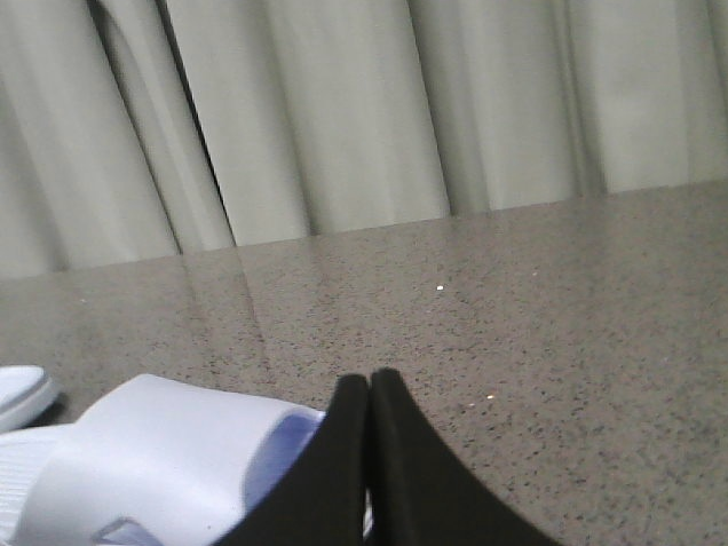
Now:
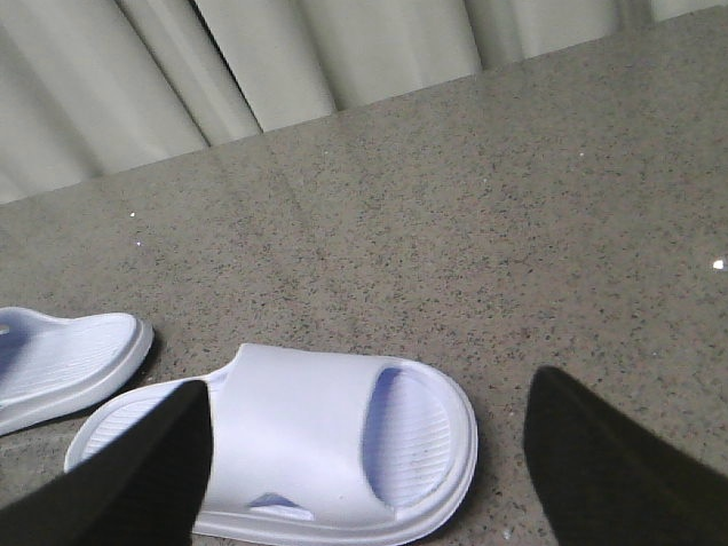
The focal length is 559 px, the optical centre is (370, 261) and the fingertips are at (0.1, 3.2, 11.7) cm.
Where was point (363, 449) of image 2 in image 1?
[248, 478]
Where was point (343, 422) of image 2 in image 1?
[232, 449]
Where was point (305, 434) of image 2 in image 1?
[183, 456]
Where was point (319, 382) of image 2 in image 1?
[216, 413]
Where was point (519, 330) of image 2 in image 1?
[454, 406]
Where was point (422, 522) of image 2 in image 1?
out of view
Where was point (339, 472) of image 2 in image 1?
[213, 497]
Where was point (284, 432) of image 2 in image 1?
[160, 451]
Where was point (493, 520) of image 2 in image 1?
out of view
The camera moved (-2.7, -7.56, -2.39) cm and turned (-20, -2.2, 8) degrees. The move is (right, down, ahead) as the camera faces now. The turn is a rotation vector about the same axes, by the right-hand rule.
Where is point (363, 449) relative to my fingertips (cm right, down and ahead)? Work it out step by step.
In image 1: (248, 478)
Lens distortion: small
Corrected for the turn = (248, 478) rotated by (20, 2.2, -8) degrees = (294, 285)
Shift in y = 285 - 449 = -164 px
Pixels from centre = 285 - 261 = 24 px
Depth = (focal length * move down - pixels from centre * move ahead) / shift = (559 * (-7.56) - 24 * (-2.39)) / (-164) = (-4226.04 - (-57.36)) / (-164) = -4168.68 / (-164) = 25.4 cm
Right of the camera = (x - centre x) * depth / focal length = (363 - 370) * 25.4 / 559 = -0.3 cm
Down from the camera = (y - centre y) * depth / focal length = (449 - 261) * 25.4 / 559 = 8.5 cm
Offset = (right, down, depth) - fingertips = (-0.3, 8.5, 25.4) - (0.1, 3.2, 11.7) = (-0.4, 5.3, 13.7) cm
Would the fingertips close on that exact spot? no
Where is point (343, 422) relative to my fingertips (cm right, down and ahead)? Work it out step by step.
In image 1: (232, 449)
Lens distortion: small
Corrected for the turn = (232, 449) rotated by (20, 2.2, -8) degrees = (274, 262)
Shift in y = 262 - 422 = -160 px
Pixels from centre = 262 - 261 = 1 px
Depth = (focal length * move down - pixels from centre * move ahead) / shift = (559 * (-7.56) - 1 * (-2.39)) / (-160) = (-4226.04 - (-2.39)) / (-160) = -4223.65 / (-160) = 26.4 cm
Right of the camera = (x - centre x) * depth / focal length = (343 - 370) * 26.4 / 559 = -1.3 cm
Down from the camera = (y - centre y) * depth / focal length = (422 - 261) * 26.4 / 559 = 7.6 cm
Offset = (right, down, depth) - fingertips = (-1.3, 7.6, 26.4) - (0.1, 3.2, 11.7) = (-1.4, 4.4, 14.7) cm
Would the fingertips close on that exact spot? no
